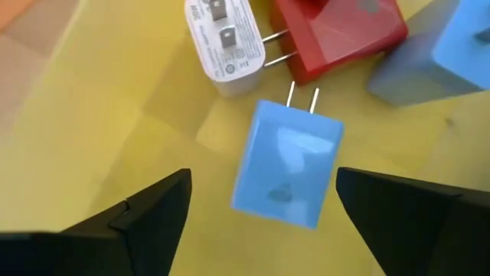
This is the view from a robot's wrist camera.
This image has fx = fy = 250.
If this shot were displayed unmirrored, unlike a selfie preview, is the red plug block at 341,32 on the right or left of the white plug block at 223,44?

right

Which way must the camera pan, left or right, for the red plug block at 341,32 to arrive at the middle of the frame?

right

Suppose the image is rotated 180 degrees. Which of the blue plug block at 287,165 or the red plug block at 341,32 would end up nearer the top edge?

the blue plug block

